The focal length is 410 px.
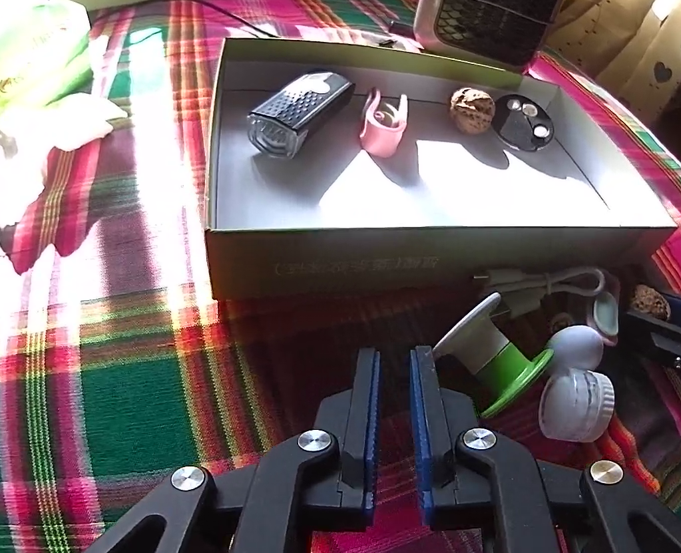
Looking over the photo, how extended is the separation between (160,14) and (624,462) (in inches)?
17.29

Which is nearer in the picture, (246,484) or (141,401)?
(246,484)

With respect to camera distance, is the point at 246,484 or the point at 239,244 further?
the point at 239,244

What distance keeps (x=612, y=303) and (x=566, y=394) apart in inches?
2.36

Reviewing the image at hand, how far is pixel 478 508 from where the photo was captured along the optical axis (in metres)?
0.07

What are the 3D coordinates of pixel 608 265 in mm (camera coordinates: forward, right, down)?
(185, 142, -5)

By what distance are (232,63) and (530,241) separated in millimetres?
182

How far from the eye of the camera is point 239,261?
12.5 centimetres

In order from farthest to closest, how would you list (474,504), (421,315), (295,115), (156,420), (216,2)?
(216,2) → (295,115) → (421,315) → (156,420) → (474,504)

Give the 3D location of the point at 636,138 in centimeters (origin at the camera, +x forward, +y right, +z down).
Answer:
(32.4, 30.2, -14.1)

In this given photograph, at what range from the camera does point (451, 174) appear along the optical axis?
8.15 inches

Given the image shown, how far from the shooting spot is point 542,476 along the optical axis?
6.7cm

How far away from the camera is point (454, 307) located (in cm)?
15.9

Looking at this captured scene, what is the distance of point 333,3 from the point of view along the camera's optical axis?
13.99 inches

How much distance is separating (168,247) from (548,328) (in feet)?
0.53

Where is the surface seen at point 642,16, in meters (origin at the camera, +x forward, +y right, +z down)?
(0.491, 0.547, -0.486)

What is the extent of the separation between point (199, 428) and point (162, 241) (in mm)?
75

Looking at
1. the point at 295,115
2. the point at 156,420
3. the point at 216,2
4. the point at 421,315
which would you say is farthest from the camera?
the point at 216,2

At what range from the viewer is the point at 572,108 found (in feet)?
0.79

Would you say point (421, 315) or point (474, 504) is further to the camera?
point (421, 315)

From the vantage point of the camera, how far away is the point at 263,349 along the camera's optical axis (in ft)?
0.45

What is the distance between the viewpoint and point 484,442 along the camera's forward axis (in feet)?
0.25
